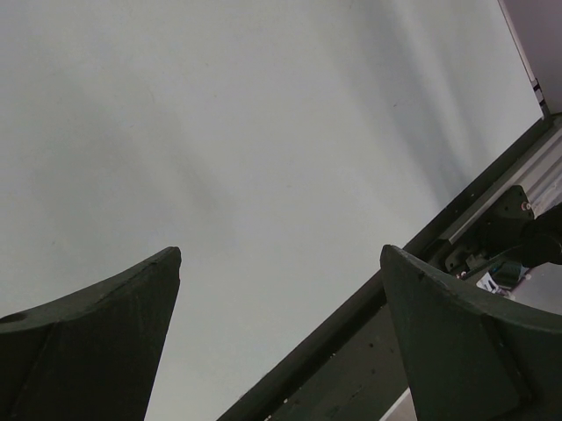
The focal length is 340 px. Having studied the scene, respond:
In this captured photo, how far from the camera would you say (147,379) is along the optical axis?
0.114 metres

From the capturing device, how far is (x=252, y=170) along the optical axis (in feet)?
1.240

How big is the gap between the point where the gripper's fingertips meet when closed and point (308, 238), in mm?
259

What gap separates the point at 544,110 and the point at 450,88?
0.246 m

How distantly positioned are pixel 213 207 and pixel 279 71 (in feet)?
0.563

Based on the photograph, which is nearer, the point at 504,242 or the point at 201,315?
the point at 201,315

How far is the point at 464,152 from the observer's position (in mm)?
504

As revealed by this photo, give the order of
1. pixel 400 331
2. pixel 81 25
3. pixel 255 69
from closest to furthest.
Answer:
pixel 400 331, pixel 81 25, pixel 255 69

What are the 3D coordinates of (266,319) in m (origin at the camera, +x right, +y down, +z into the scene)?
(-0.020, 0.120, 0.387)

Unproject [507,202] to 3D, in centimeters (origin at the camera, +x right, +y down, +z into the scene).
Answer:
(34.5, -1.7, 52.5)

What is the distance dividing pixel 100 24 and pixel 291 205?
25.9 centimetres

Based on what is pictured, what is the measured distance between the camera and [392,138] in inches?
17.75

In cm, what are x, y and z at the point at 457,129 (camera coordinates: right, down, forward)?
(25.2, -12.3, 49.7)

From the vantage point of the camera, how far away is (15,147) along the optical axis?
29.5cm

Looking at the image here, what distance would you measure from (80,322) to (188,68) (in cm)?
32.7

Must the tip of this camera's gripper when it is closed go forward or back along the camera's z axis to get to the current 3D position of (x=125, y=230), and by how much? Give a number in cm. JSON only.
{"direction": "forward", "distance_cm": 18.0}

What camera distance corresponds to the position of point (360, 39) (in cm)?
43.0

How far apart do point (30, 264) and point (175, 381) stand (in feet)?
0.582

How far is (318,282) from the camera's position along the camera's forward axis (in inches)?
16.24

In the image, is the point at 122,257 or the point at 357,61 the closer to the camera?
the point at 122,257

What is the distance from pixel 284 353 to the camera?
0.397 metres

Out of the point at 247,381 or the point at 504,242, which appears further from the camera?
the point at 504,242

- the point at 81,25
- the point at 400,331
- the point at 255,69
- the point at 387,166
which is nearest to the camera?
the point at 400,331

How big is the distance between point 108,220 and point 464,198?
0.475 m

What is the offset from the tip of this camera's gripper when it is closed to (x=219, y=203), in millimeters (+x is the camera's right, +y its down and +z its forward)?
(-66, -28, 215)

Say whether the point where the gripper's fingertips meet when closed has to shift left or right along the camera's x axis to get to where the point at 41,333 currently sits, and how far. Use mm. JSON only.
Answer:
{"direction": "left", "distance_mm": 44}

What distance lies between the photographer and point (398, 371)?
456 millimetres
